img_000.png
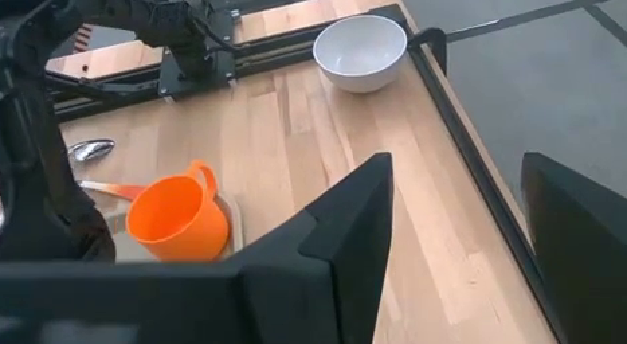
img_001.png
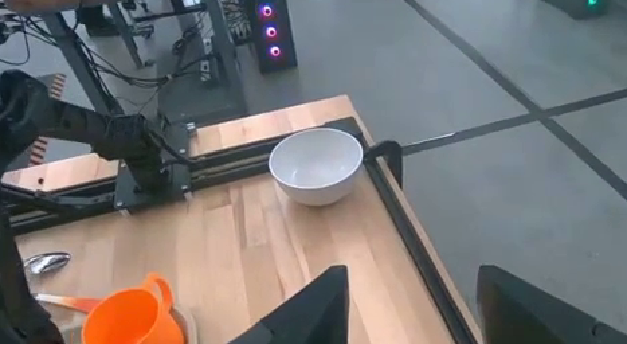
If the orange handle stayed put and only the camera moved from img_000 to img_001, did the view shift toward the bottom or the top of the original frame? the top
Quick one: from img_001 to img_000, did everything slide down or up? up
